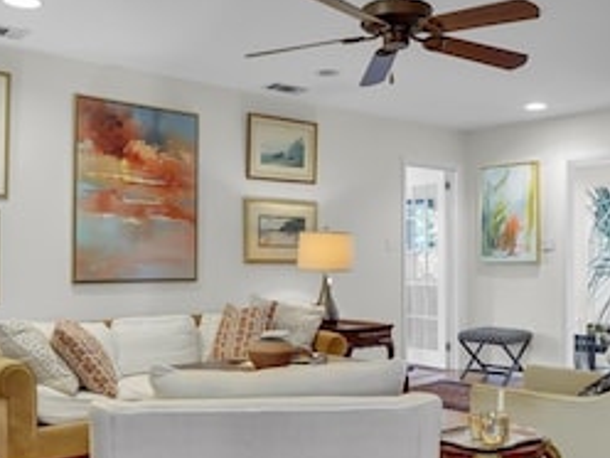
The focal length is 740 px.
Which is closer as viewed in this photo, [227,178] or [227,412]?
[227,412]

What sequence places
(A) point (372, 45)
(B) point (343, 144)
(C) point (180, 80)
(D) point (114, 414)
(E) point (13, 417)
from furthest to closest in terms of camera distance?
1. (B) point (343, 144)
2. (C) point (180, 80)
3. (A) point (372, 45)
4. (E) point (13, 417)
5. (D) point (114, 414)

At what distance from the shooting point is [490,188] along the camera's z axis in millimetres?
7073

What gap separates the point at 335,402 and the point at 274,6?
2.57 meters

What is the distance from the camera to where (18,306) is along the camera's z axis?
4609mm

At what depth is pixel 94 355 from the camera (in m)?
4.16

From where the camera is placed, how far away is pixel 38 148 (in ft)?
15.4

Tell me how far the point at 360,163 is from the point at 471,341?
1.89 m

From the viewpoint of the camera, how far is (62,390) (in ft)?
13.2

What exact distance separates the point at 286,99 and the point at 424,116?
4.66ft

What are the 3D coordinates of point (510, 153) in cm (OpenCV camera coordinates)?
(196, -70, 695)

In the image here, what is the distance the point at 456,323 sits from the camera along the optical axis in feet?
23.8

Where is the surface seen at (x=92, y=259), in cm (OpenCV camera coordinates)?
(-138, 21, 489)

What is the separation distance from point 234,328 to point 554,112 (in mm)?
3398

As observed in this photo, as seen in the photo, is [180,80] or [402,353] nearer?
[180,80]

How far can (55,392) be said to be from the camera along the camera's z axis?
398 centimetres

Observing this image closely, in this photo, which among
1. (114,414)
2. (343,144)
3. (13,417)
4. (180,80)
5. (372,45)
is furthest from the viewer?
(343,144)

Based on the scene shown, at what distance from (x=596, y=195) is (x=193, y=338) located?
3763 mm

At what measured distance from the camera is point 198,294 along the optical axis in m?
5.41

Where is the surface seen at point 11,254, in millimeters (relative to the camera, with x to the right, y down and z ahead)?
(-1779, 164, 4585)

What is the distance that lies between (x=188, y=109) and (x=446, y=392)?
309cm

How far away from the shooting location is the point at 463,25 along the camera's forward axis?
281 centimetres
